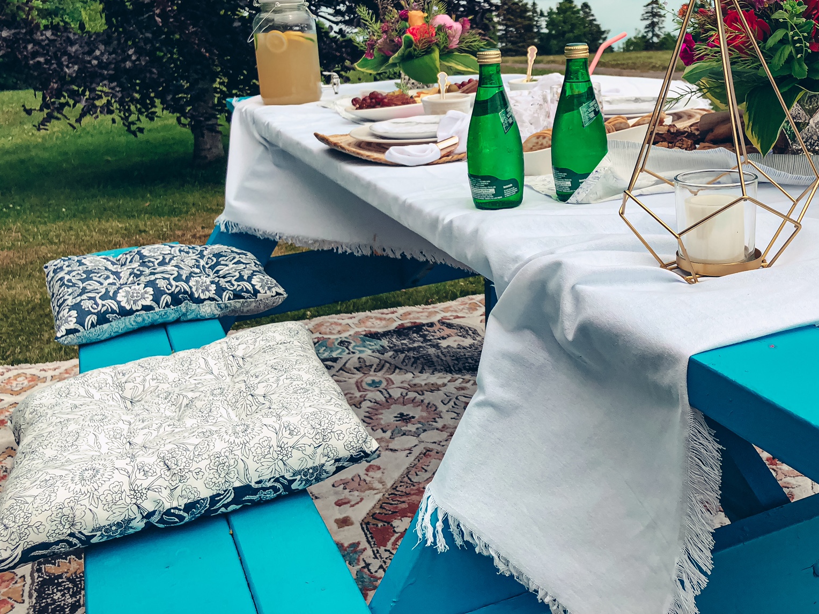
the second flower bouquet seen at (807, 36) depth (from camera) = 1.4 m
physical length of the second green glass bottle seen at (494, 141) = 0.2 m
physical length of the green glass bottle seen at (576, 125) = 0.2 m
the blue floral cushion seen at (155, 289) long side = 0.4 m
the second green glass bottle seen at (494, 141) camera depth = 1.4 m
